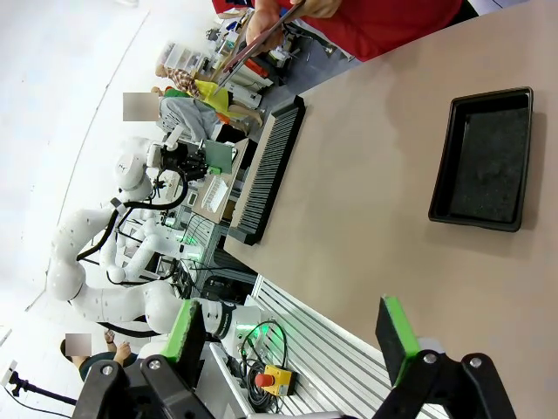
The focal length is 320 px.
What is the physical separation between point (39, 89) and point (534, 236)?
567.7 cm

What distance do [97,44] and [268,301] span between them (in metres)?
5.090

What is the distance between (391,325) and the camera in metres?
0.133

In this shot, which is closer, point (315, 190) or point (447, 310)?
point (447, 310)

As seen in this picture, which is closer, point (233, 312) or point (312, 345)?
point (312, 345)

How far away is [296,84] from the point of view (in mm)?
3837

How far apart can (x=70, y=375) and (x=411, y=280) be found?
4.052m

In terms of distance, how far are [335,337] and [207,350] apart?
73.0cm

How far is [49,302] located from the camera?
3.964m

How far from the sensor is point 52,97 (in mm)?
3754

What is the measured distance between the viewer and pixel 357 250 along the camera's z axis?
0.552 metres

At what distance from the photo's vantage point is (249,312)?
3.456 ft

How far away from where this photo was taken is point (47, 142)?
3.850 metres

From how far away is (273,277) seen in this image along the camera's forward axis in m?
0.789

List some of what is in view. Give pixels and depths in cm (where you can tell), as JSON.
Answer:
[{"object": "PCB", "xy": [220, 156]}, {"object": "tray", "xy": [484, 161], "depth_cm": 34.8}]

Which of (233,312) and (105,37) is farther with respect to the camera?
(105,37)

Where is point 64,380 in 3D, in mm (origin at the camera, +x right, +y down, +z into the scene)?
(-2530, 1913, 2677)

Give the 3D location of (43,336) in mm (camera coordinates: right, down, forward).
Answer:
(-3195, 1615, 3132)
